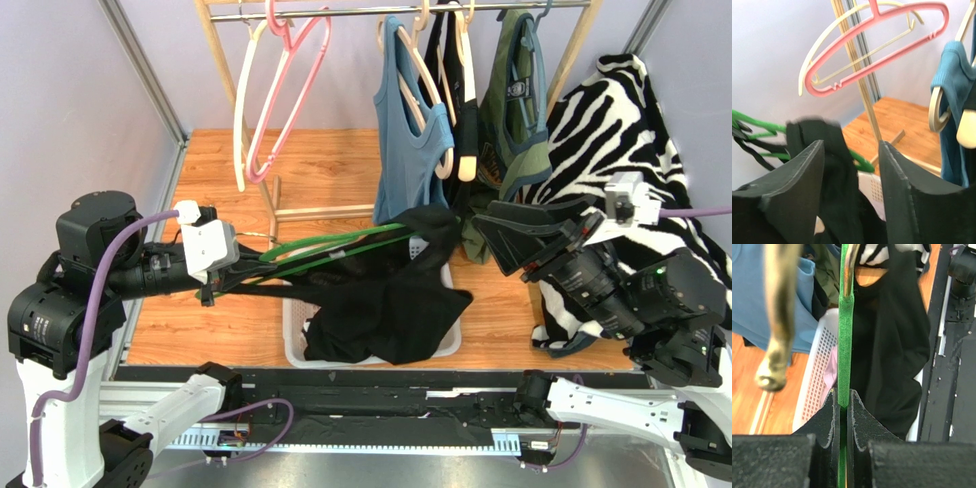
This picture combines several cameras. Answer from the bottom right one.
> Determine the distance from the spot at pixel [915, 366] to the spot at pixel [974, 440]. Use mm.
218
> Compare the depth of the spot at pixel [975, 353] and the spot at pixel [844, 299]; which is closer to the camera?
spot at pixel [844, 299]
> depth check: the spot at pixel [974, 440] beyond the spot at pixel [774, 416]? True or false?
False.
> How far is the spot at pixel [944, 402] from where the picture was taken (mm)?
538
